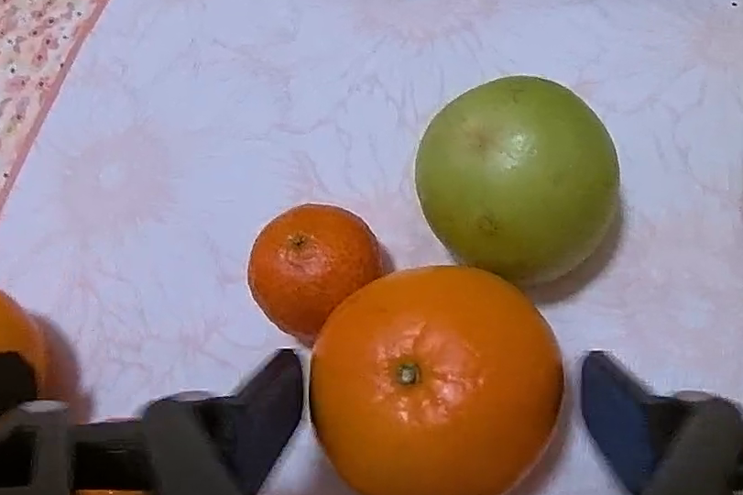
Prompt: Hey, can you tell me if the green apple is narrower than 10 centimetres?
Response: Yep.

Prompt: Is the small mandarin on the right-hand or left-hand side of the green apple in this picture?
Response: left

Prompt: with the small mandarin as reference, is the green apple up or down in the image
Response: up

